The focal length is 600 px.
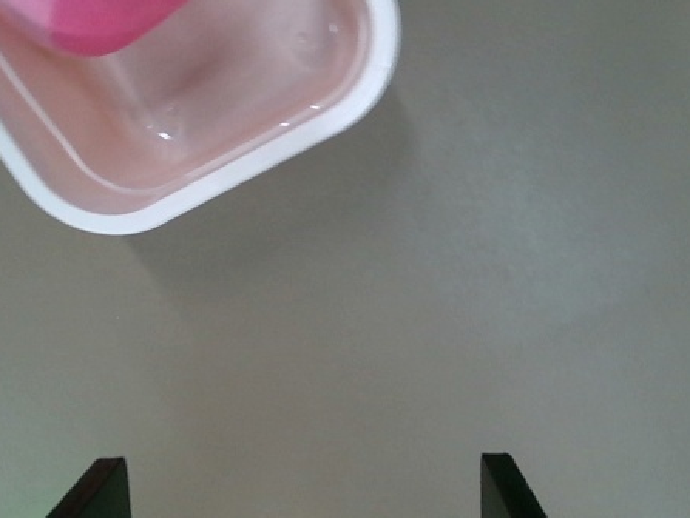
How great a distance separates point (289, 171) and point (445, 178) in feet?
0.412

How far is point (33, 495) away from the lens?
584mm

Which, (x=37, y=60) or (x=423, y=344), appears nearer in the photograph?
(x=37, y=60)

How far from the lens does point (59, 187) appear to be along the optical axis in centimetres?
34.9

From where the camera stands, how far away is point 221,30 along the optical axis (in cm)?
43.4

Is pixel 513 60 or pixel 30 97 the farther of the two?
pixel 513 60

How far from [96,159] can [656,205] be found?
435 mm

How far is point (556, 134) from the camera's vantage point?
471 mm

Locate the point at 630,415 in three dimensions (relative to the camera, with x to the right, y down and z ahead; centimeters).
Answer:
(26.3, 14.4, 54.9)

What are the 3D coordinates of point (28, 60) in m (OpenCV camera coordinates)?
(-0.208, -0.131, 0.388)

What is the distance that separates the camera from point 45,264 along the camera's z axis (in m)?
0.508

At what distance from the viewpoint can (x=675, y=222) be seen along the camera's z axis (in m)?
0.491

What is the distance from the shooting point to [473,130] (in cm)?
47.0

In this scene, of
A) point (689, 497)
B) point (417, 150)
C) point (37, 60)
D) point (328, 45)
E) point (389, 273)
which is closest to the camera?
point (37, 60)

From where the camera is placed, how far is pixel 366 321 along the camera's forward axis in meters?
0.523

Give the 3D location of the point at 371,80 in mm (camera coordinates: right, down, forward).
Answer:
(14, -97, 321)

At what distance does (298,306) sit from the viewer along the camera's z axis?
519 mm

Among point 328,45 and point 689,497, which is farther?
point 689,497

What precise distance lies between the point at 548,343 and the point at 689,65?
250 millimetres

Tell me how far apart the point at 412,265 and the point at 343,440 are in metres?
0.182

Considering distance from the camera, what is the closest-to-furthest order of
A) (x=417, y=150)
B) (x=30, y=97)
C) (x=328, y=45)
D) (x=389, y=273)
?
(x=30, y=97), (x=328, y=45), (x=417, y=150), (x=389, y=273)

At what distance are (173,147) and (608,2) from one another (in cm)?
34.8

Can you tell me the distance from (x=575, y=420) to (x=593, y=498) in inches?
3.64
